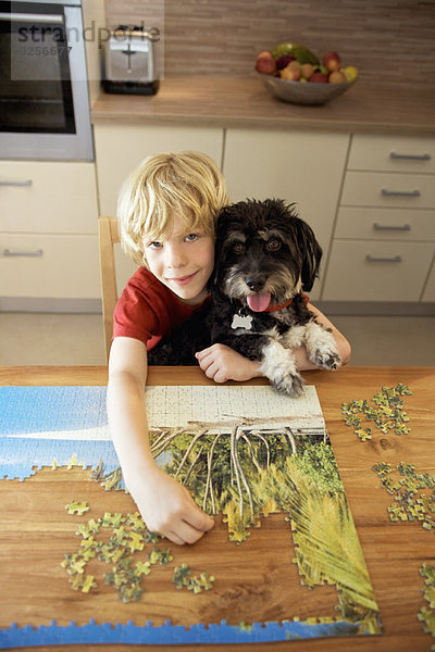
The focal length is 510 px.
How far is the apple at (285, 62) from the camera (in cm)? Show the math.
Opposite edges: (276, 70), (291, 56)
Physical size ≈ 10.7 cm
Apparent size = √((291 - 276)² + (70 - 56)²) = 21 px
Distance = focal length × physical size / apparent size = 510 × 10.7 / 21 = 259.9 cm
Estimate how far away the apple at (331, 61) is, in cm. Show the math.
Opposite edges: (331, 52), (331, 72)
Physical size ≈ 10.6 cm
Apparent size = 72 - 52 = 20 px
Distance = focal length × physical size / apparent size = 510 × 10.6 / 20 = 270.3 cm
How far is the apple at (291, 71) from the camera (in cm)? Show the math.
Opposite edges: (280, 72), (301, 72)
Physical size ≈ 10.5 cm
Apparent size = 301 - 280 = 21 px
Distance = focal length × physical size / apparent size = 510 × 10.5 / 21 = 255.0 cm
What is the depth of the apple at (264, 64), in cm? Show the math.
Opposite edges: (255, 66), (275, 66)
Physical size ≈ 10.6 cm
Apparent size = 275 - 255 = 20 px
Distance = focal length × physical size / apparent size = 510 × 10.6 / 20 = 270.3 cm
